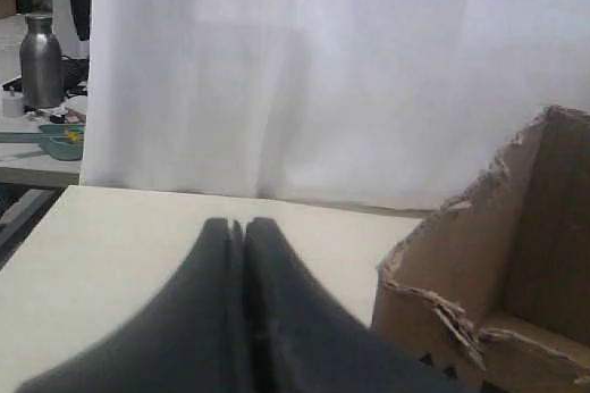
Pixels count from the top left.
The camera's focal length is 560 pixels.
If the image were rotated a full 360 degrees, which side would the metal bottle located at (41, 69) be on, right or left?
left
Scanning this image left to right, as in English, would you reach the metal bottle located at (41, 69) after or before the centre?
before
